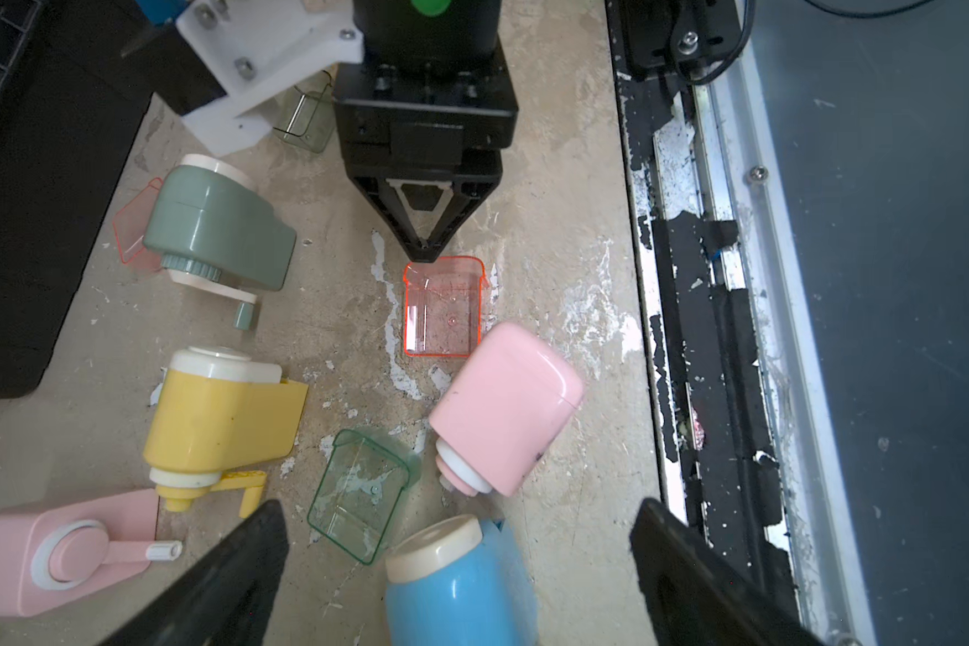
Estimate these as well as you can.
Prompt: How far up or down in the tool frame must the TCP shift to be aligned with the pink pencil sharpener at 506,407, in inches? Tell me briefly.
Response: Shift 1.1 inches down.

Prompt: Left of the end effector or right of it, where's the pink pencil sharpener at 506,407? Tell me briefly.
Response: Going by the photo, right.

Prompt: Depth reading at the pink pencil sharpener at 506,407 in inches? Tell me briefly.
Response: It's 6.8 inches away.

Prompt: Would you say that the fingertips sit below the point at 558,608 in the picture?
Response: No.

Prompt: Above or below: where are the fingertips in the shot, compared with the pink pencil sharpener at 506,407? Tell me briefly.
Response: The fingertips appear below the pink pencil sharpener at 506,407 in the shot.

